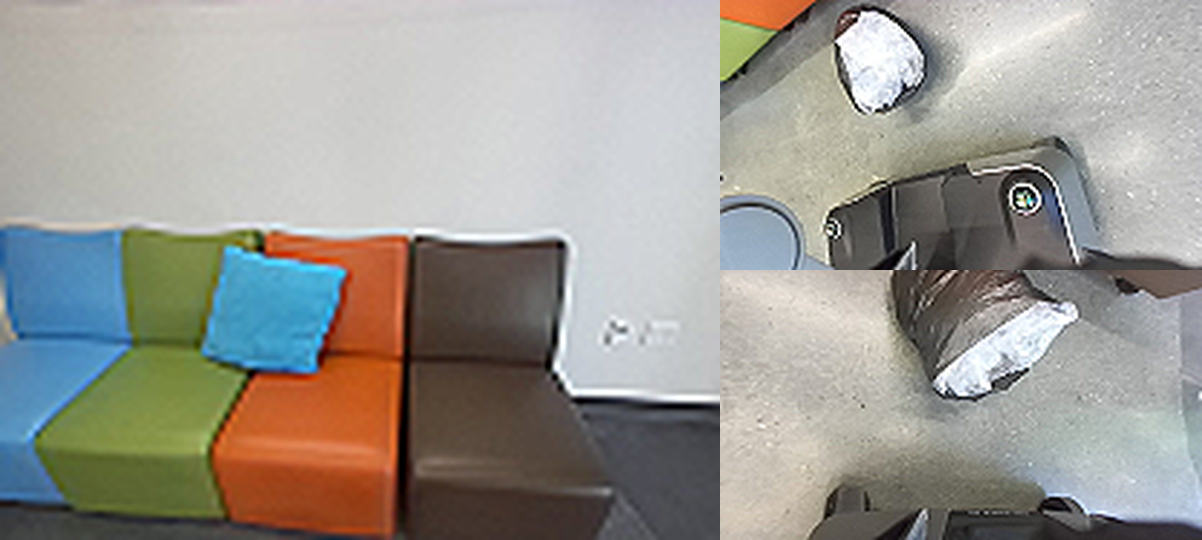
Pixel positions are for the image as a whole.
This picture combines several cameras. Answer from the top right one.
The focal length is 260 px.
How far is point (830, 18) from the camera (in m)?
1.064
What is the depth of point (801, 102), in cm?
120.8
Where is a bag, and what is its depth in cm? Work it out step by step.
Location: (881, 64)
Endpoints: (841, 75), (912, 36)
Size in pixels = √((912 − 841)² + (75 − 36)²) = 81 px
Physical size ≈ 22.6 cm
Distance = focal length × physical size / size in pixels = 260 × 22.6 / 81 = 72.5 cm
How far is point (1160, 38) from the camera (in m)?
0.563
